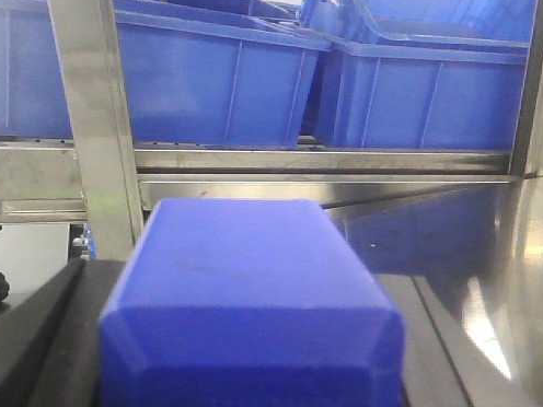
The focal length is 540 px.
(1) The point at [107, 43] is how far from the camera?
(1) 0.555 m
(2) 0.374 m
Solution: 1
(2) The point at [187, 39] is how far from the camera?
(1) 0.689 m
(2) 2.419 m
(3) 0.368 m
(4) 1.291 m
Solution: 1
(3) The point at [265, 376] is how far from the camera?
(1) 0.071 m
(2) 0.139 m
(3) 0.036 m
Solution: 1
